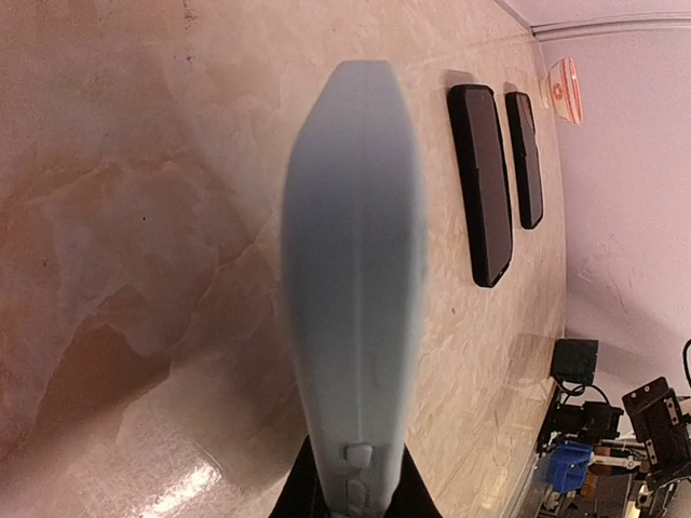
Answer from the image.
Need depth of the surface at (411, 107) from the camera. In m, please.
0.199 m
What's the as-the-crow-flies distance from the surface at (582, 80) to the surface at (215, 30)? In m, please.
0.793 m
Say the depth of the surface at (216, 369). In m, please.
0.114 m
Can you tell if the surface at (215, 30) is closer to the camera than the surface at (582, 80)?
Yep
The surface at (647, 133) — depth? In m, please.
0.570 m
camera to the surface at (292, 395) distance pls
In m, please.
0.139 m
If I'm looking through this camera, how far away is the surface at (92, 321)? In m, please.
0.083 m
